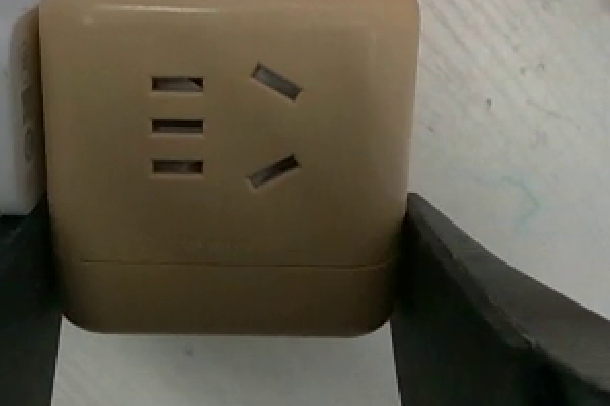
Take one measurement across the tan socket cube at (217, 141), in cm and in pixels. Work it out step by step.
Actual size ≈ 5.3 cm
Endpoints: (47, 138), (406, 146)
Apparent size = √((406 - 47)² + (146 - 138)²) = 359 px
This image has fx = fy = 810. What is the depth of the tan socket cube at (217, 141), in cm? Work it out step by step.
Depth = focal length × actual size / apparent size = 810 × 5.3 / 359 = 12.0 cm
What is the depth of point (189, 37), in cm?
11.3
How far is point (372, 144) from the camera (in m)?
0.117
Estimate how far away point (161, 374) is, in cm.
19.5
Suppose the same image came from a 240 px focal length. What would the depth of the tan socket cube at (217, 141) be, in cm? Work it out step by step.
Depth = focal length × actual size / apparent size = 240 × 5.3 / 359 = 3.5 cm
